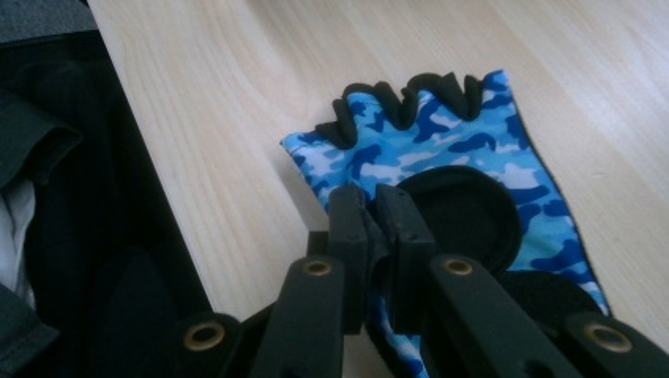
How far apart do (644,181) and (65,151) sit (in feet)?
1.046

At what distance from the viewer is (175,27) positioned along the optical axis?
6.20 inches

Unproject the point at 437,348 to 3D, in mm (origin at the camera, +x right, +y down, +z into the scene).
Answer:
(21, 32, 68)

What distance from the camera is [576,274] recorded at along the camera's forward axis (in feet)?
0.327

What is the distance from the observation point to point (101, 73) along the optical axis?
24.5 cm

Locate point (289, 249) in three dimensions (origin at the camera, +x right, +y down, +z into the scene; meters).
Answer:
(-0.016, 0.022, 0.127)

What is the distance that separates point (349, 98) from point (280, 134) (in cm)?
3.4

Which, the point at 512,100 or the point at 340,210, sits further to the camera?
the point at 512,100

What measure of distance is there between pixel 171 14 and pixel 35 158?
5.15 inches

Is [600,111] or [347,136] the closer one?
[347,136]

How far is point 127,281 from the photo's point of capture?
0.201 metres

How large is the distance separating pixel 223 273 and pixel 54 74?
0.745ft

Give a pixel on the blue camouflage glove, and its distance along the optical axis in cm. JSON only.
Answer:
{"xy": [442, 150], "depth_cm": 13.5}

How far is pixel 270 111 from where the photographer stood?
14.7 cm

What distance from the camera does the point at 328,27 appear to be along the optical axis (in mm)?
168

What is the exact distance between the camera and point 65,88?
236 millimetres

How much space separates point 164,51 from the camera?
0.499 feet

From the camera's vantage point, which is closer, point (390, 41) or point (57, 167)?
point (390, 41)
